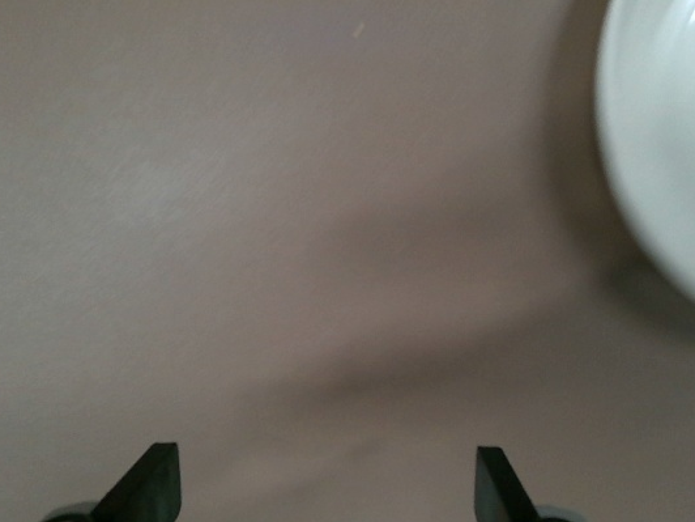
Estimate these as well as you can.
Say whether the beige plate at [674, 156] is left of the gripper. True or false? false
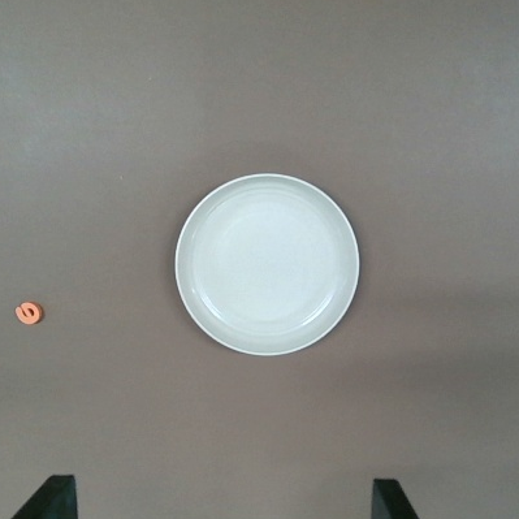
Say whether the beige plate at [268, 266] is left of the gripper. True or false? false
